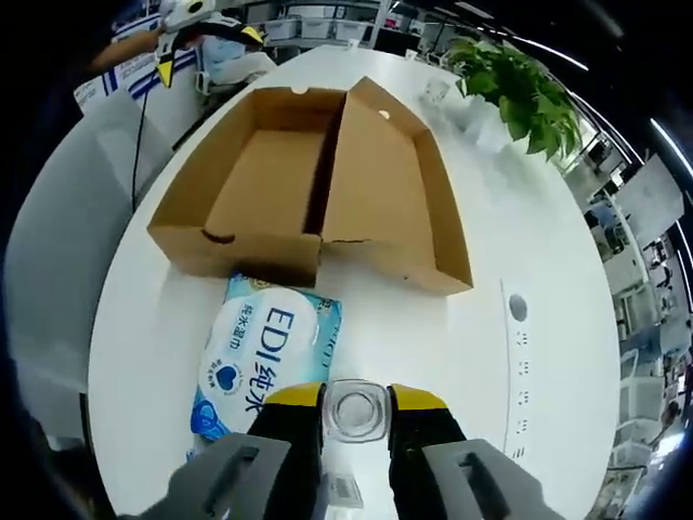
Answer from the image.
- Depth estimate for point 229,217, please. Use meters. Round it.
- Maybe 0.24 meters.
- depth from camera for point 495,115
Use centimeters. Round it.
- 35 centimeters, roughly.
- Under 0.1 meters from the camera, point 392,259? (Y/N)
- N
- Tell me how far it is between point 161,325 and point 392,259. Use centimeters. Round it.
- 25 centimeters
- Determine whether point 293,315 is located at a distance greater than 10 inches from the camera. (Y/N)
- N
